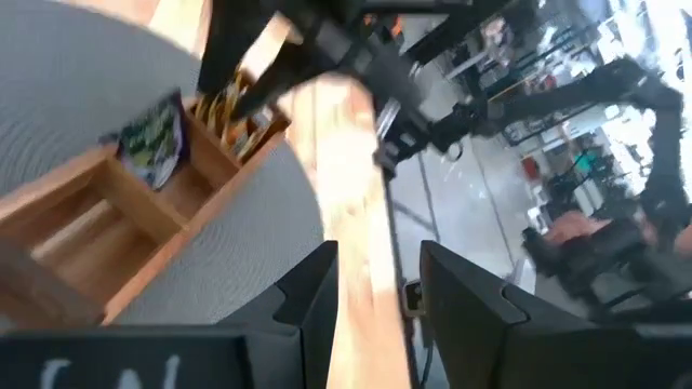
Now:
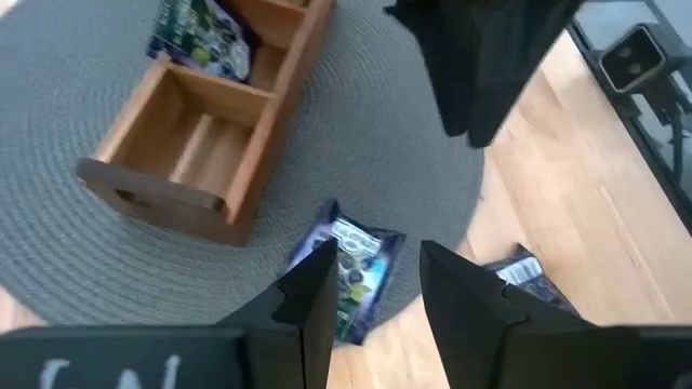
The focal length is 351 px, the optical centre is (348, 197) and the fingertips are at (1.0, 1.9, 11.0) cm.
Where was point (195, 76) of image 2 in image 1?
[122, 173]
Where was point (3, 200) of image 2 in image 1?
out of view
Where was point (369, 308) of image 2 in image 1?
out of view
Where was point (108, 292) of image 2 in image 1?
out of view
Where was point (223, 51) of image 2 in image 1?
[158, 162]
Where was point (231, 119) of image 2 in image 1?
[127, 215]
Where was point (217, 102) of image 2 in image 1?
[124, 197]
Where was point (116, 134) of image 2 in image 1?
[20, 200]
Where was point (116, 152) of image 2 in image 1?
[7, 218]
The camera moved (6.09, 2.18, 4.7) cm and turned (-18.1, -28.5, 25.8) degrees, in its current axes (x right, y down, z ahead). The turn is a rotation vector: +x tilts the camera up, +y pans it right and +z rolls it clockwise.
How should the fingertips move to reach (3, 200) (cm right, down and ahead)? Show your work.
In image 1: out of view, so can't triangulate
Estimated depth ~ 20.7 cm
Right of the camera ~ -20.6 cm
Down from the camera ~ 0.2 cm
Offset = (right, down, depth) - fingertips = (-20.6, 0.2, 20.7) - (1.0, 1.9, 11.0) = (-21.6, -1.7, 9.7) cm
If I closed now, would that point be between the fingertips? no
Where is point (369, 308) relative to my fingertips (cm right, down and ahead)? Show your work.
In image 1: out of view, so can't triangulate
Estimated depth ~ 21.3 cm
Right of the camera = (x - centre x) * depth / focal length = (369 - 348) * 21.3 / 351 = 1.3 cm
Down from the camera = (y - centre y) * depth / focal length = (308 - 197) * 21.3 / 351 = 6.7 cm
Offset = (right, down, depth) - fingertips = (1.3, 6.7, 21.3) - (1.0, 1.9, 11.0) = (0.3, 4.8, 10.3) cm
If I closed now, would that point be between the fingertips? no
